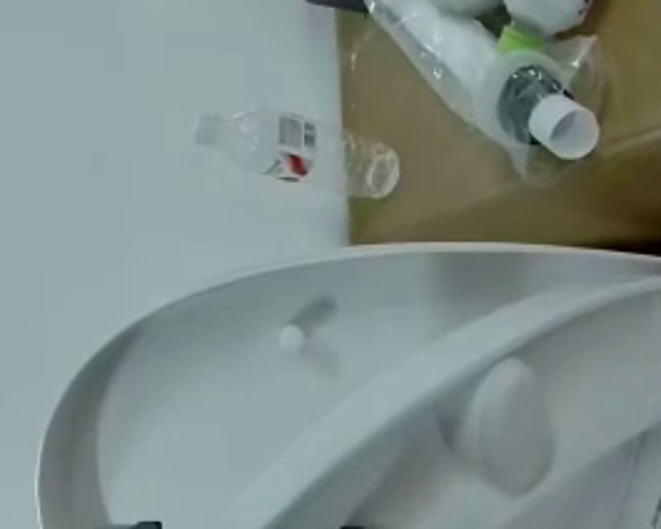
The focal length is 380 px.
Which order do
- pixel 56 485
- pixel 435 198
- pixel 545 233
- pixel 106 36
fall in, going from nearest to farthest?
pixel 56 485, pixel 545 233, pixel 435 198, pixel 106 36

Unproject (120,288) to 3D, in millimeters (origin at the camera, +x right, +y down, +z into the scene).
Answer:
(-247, 21, 405)

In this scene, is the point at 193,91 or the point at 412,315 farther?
the point at 193,91

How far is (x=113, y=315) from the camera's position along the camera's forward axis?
1.302 ft

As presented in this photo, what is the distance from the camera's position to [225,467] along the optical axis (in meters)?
0.207

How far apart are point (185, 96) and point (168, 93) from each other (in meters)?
0.023

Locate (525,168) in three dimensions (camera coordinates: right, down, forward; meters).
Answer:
(0.126, -0.065, 0.243)

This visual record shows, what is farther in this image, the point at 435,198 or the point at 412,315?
the point at 435,198

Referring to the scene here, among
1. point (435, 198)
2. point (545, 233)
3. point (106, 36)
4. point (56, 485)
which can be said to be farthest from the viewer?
point (106, 36)

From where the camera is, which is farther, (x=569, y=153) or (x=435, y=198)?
(x=435, y=198)

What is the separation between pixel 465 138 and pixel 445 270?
0.528 feet

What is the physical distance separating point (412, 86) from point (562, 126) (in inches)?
8.48

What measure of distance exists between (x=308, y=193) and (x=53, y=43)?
403 mm

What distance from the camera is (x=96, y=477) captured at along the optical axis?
18.9 centimetres

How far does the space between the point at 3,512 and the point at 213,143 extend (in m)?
0.529

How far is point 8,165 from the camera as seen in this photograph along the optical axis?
36.8 centimetres

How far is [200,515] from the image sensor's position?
203 mm

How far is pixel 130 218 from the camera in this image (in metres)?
0.420

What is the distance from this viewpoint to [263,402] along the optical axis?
213 mm

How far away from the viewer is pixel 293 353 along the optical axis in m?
0.215

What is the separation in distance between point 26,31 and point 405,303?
59.1cm

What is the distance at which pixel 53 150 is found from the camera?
39.2 centimetres

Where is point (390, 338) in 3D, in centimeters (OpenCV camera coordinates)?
(3.7, 4.4, 23.0)
